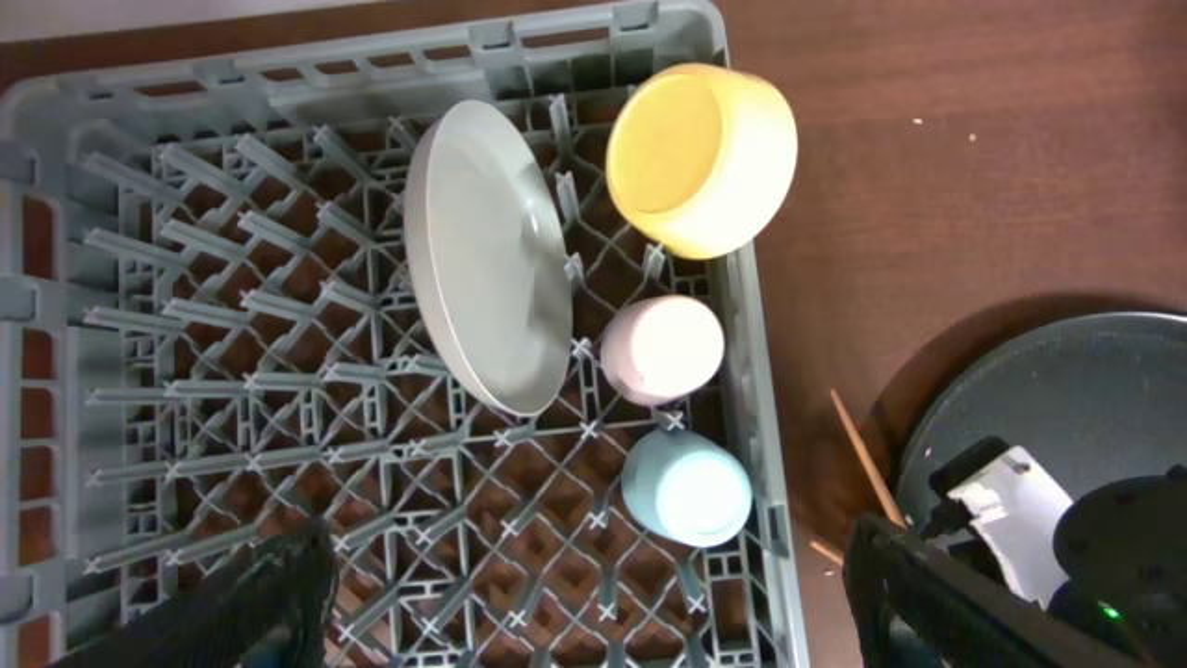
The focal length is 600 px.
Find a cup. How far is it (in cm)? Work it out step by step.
Location: (687, 483)
Edge pixels: (670, 539), (703, 438)
Size in the image = sqrt((703 - 670)**2 + (539 - 438)**2) = 106 px
Physical size ~ 6.1 cm
Distance = focal length * physical size / size in the image = 600 * 6.1 / 106 = 34.5 cm
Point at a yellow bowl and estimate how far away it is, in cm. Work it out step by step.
Location: (701, 147)
Edge pixels: (676, 253), (724, 70)
Size in the image = sqrt((724 - 676)**2 + (253 - 70)**2) = 189 px
Physical size ~ 10.6 cm
Distance = focal length * physical size / size in the image = 600 * 10.6 / 189 = 33.7 cm
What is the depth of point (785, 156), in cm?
34.0
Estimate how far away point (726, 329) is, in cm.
42.1
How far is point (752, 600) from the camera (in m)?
0.431
